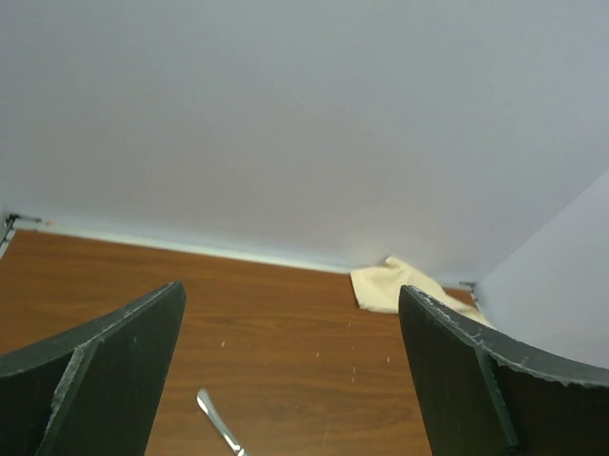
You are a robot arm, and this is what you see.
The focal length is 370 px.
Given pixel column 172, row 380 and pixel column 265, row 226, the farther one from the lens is pixel column 265, row 226.
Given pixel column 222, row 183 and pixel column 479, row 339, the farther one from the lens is pixel column 222, row 183.
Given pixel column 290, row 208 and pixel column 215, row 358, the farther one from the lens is pixel column 290, row 208.
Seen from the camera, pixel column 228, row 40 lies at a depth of 0.539 m.
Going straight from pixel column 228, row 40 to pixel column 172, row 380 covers 0.544 m.
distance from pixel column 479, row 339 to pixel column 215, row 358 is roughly 0.643 m
